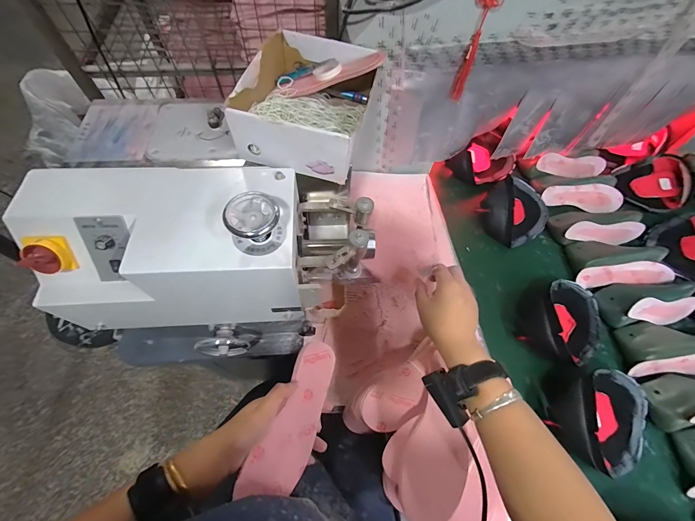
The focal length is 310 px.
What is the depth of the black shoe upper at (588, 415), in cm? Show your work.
Opposite edges: (608, 369), (609, 477)
True size ~ 19.6 cm
Size in the image = sqrt((609 - 608)**2 + (477 - 369)**2) = 108 px
Depth = focal length * true size / size in the image = 310 * 19.6 / 108 = 56.3 cm
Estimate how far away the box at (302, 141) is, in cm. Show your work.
Opposite edges: (224, 104), (352, 137)
True size ~ 20.9 cm
Size in the image = sqrt((352 - 224)**2 + (137 - 104)**2) = 132 px
Depth = focal length * true size / size in the image = 310 * 20.9 / 132 = 49.1 cm
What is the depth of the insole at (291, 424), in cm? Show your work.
Opposite edges: (321, 341), (242, 498)
True size ~ 24.0 cm
Size in the image = sqrt((321 - 242)**2 + (498 - 341)**2) = 176 px
Depth = focal length * true size / size in the image = 310 * 24.0 / 176 = 42.3 cm
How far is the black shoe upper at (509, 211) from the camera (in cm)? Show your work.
Opposite edges: (489, 190), (536, 237)
True size ~ 16.7 cm
Size in the image = sqrt((536 - 489)**2 + (237 - 190)**2) = 66 px
Depth = focal length * true size / size in the image = 310 * 16.7 / 66 = 78.4 cm
